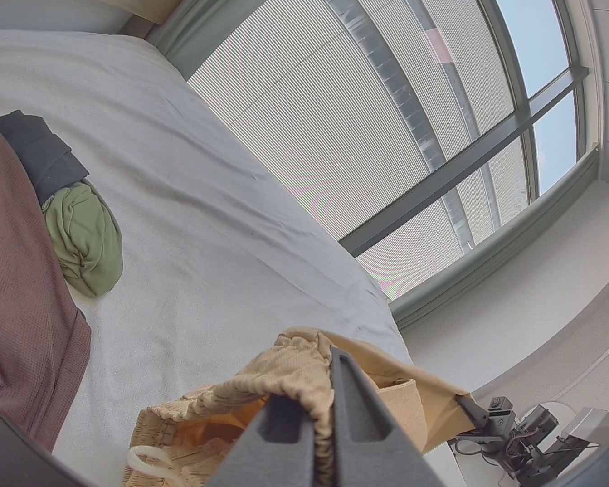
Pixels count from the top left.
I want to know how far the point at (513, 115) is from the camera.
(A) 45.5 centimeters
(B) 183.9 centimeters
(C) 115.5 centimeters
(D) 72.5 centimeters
C
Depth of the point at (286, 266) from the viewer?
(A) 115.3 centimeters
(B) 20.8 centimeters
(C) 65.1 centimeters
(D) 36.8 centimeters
C
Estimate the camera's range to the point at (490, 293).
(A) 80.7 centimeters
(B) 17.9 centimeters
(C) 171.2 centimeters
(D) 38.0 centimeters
C
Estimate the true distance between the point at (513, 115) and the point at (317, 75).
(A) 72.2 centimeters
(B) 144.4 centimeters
B
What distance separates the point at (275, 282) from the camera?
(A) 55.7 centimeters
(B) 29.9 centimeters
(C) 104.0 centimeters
A
